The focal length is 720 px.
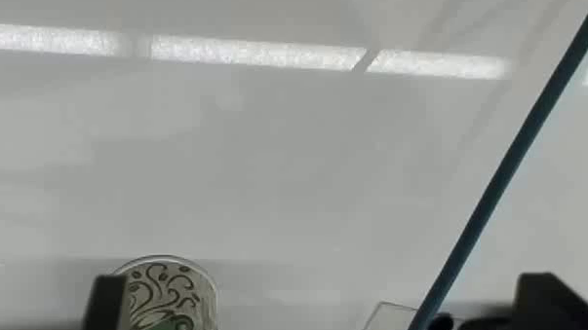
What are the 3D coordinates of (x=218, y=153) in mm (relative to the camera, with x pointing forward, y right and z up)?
(445, -47, 7)

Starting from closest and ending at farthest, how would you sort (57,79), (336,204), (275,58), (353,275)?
(57,79) < (275,58) < (336,204) < (353,275)

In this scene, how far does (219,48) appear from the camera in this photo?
0.41 m

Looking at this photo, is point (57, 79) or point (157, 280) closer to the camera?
point (57, 79)

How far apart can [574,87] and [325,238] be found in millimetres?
184

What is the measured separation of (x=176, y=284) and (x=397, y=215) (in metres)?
0.16

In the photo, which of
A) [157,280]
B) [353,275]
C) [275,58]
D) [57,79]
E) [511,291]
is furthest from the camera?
[511,291]

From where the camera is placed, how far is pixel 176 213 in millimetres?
459

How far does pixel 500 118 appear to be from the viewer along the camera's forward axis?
0.49 metres

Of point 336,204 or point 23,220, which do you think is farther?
point 336,204

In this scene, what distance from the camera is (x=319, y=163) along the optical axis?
0.47m

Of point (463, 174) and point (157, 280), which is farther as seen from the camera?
point (463, 174)

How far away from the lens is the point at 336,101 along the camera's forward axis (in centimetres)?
45.0

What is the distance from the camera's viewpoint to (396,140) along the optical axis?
1.559 feet

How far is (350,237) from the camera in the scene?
19.89 inches

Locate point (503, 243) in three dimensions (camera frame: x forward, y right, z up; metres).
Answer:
(0.543, 0.149, -0.058)

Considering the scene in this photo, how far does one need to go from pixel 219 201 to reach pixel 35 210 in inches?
4.64

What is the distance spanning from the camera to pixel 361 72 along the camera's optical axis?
445mm

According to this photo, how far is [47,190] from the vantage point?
16.78 inches

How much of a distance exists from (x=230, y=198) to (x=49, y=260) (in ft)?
0.41

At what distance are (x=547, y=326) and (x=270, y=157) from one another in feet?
1.03

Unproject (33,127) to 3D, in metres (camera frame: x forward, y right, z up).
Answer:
(0.404, -0.152, 0.023)

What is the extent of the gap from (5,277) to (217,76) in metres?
0.19
